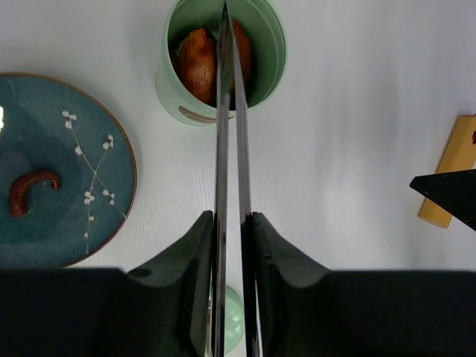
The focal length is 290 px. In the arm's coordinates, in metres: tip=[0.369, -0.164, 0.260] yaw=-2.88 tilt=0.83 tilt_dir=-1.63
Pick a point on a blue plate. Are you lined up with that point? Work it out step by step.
Blue plate: pixel (55, 129)
Spot straight below the gripper: (176, 180)
Offset right in the image ≈ -0.136 m
Offset up in the image ≈ 0.060 m
Image right, in the arm's axes = (cos(yaw), sin(yaw)) = (cos(-2.88), sin(-2.88)) = (-0.966, -0.259)
Image up, in the arm's axes = (-sin(yaw), cos(yaw)) = (0.259, -0.966)
Move = offset right · image right + offset up · image up = -0.136 · (-0.966, -0.259) + 0.060 · (0.259, -0.966) = (0.147, -0.023) m
Target = tip + move = (0.369, -0.164) + (0.147, -0.023) = (0.516, -0.187) m
Length of the move = √(0.147² + (-0.023)²) = 0.149 m
Lined up (within 0.02 m)? 0.149 ≥ 0.02, so no
